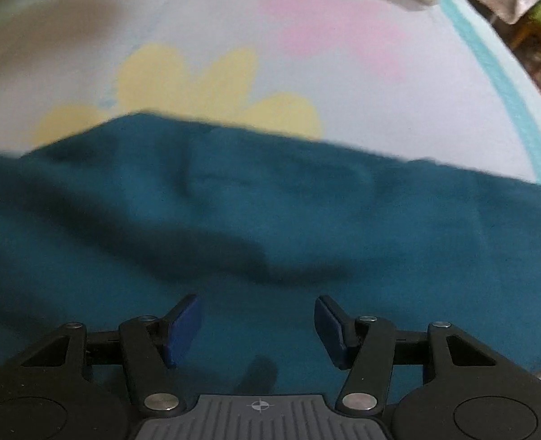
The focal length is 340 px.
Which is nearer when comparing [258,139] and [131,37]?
[258,139]

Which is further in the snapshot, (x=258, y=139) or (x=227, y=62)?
(x=227, y=62)

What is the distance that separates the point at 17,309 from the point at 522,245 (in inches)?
16.75

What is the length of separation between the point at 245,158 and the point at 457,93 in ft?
1.14

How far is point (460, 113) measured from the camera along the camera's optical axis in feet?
1.20

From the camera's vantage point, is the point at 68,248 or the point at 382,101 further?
the point at 382,101

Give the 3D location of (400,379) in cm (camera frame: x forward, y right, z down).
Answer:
(17.0, 7.7, 9.3)

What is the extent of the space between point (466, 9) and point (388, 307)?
38.86 inches

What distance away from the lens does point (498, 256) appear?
0.847 feet

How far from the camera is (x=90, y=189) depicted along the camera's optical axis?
0.19 m

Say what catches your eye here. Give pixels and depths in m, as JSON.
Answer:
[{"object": "bedspread", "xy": [82, 38], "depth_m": 0.284}]

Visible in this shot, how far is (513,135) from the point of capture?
38.8 centimetres

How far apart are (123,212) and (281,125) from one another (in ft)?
0.49

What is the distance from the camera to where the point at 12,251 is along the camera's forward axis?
16.0cm

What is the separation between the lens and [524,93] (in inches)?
19.87

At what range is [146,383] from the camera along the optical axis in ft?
0.21

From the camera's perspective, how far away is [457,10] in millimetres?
658

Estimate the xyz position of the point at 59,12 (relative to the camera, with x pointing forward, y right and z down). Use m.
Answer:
(0.302, -0.266, -0.267)
